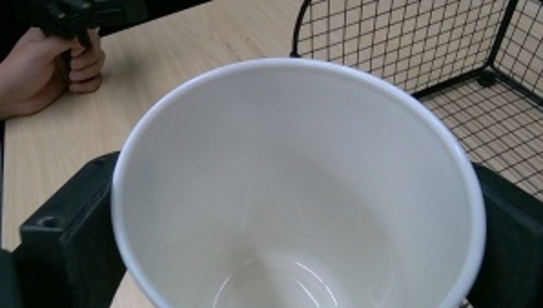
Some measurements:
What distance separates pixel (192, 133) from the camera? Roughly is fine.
9 centimeters
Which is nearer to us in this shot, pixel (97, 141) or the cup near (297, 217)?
the cup near (297, 217)
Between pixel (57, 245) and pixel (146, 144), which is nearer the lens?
pixel (57, 245)
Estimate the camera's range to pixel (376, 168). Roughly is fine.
9 centimeters
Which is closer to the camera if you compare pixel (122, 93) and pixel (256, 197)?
pixel (256, 197)
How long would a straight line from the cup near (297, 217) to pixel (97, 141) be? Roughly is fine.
31 centimeters
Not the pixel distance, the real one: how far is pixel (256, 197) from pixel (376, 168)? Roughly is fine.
3 centimeters
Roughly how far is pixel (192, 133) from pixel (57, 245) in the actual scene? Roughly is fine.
4 centimeters
